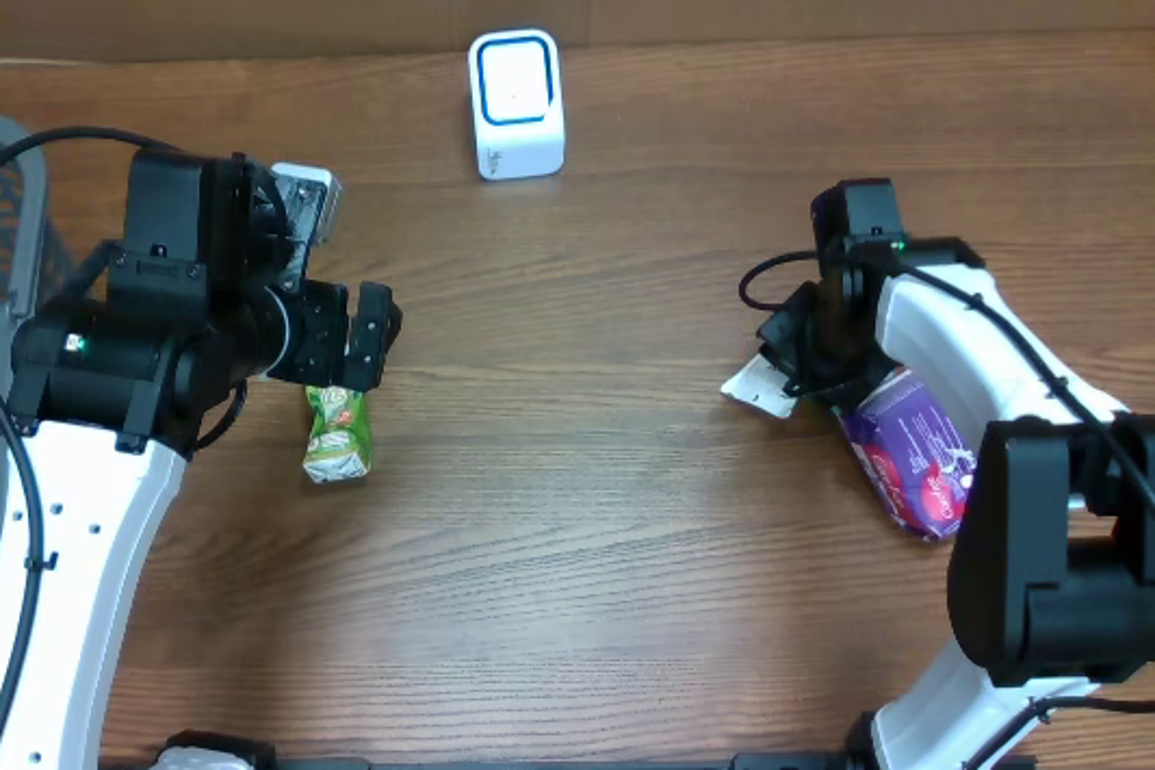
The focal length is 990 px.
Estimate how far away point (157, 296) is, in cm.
48.6
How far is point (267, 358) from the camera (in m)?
0.57
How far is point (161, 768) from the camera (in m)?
0.63
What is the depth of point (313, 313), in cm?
59.7
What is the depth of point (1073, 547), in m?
0.49
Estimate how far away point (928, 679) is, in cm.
60.4
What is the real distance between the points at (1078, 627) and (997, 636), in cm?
3.5
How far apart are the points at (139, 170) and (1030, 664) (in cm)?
48.9
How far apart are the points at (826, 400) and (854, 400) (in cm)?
2.6
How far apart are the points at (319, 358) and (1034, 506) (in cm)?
38.7
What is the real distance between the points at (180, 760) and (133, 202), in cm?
37.6
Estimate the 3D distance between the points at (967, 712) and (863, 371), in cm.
33.2
